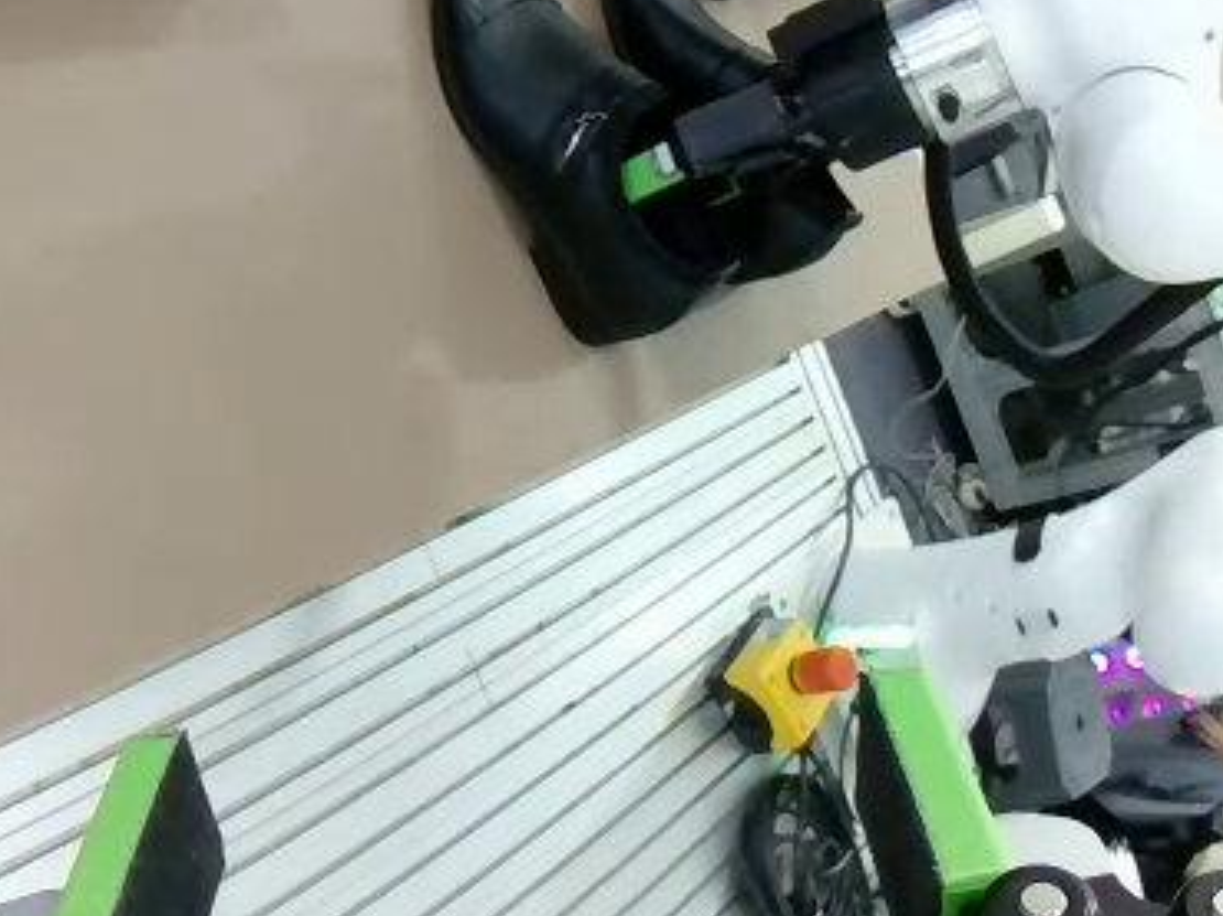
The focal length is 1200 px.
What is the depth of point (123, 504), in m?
0.49
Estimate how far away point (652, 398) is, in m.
0.74
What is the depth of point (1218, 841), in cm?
227.5
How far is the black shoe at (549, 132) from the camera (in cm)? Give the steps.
Physical size ≈ 10.4 cm
Opposite edges: (487, 165), (648, 80)
Apparent size = sqrt((648 - 487)^2 + (165 - 80)^2) = 182 px
Depth = focal length * physical size / apparent size = 1200 * 10.4 / 182 = 68.6 cm
